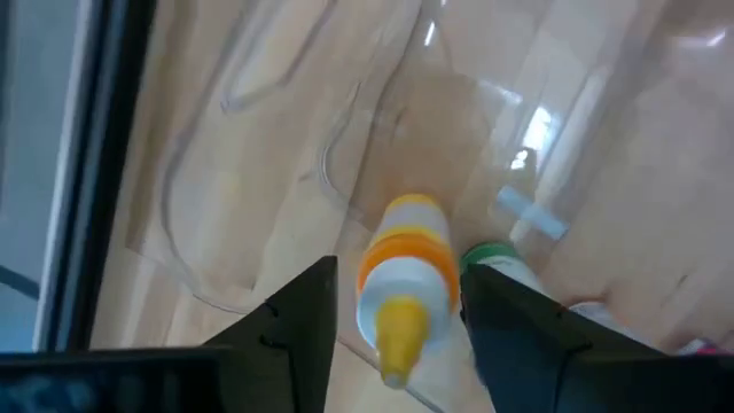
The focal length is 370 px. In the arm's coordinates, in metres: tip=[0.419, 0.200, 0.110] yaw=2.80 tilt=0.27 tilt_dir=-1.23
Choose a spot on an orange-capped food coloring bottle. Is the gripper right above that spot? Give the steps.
Orange-capped food coloring bottle: at (404, 281)
Spot straight below the gripper: (404, 275)
Error right in the picture: about 0.000 m
Error up in the picture: about 0.000 m
Picture right, in the arm's axes = (cos(yaw), sin(yaw)) = (cos(2.80), sin(2.80)) = (-0.942, 0.335)
Picture up, in the arm's axes = (-sin(yaw), cos(yaw)) = (-0.335, -0.942)
Move = error right * picture right + error up * picture up = 0.000 * (-0.942, 0.335) + 0.000 * (-0.335, -0.942) = (0.000, 0.000) m
New position = tip + move = (0.419, 0.200) + (0.000, 0.000) = (0.419, 0.200) m
Distance to move = sqrt(0.000^2 + 0.000^2) = 0.000 m
Lined up (within 0.02 m)? 0.000 < 0.02, so yes
